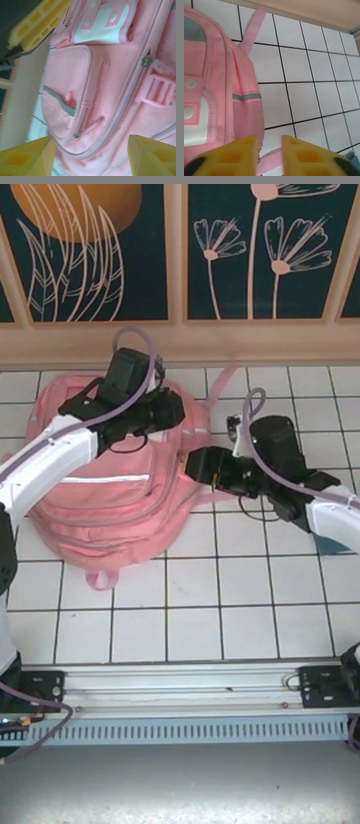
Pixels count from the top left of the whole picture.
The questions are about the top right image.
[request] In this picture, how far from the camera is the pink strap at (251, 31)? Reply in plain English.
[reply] The estimated depth of the pink strap at (251, 31) from the camera is 35.0 centimetres.
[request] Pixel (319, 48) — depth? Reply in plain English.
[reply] The distance from the camera to pixel (319, 48) is 47.0 centimetres.
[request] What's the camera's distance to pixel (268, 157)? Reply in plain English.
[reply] The range from the camera to pixel (268, 157) is 29.2 centimetres.
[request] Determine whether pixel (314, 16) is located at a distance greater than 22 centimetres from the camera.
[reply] Yes.
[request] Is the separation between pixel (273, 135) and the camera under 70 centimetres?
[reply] Yes.
